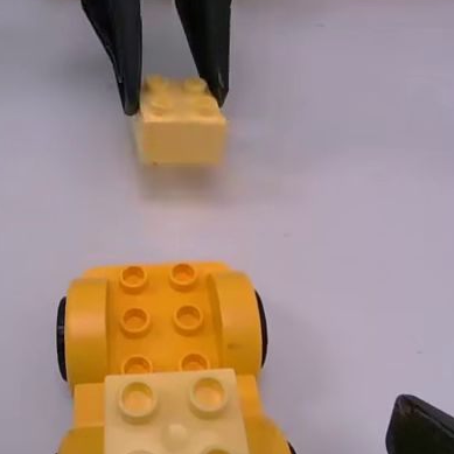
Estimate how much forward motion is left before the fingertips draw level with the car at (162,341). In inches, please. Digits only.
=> 1.6
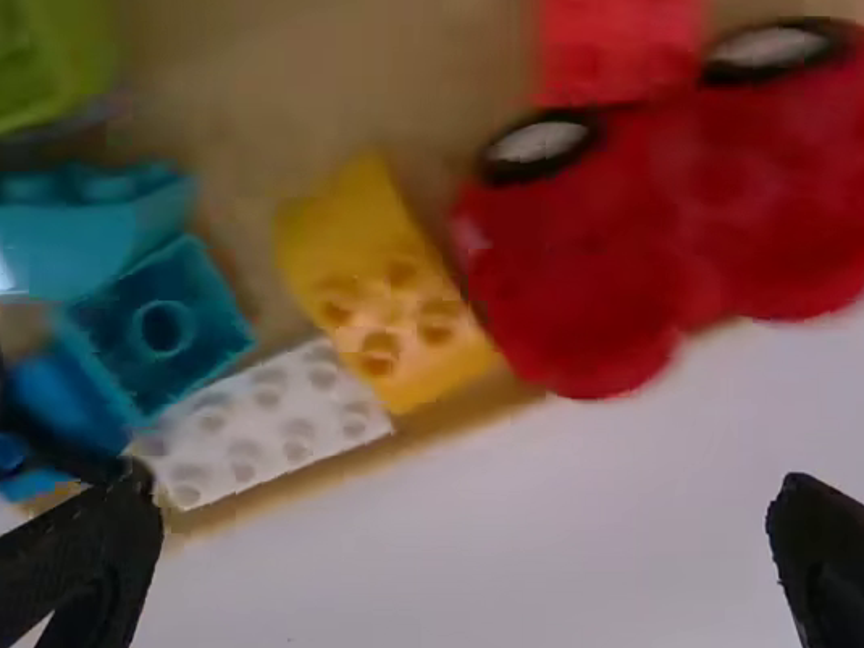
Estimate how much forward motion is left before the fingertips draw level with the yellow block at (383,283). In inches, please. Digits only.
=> 2.4
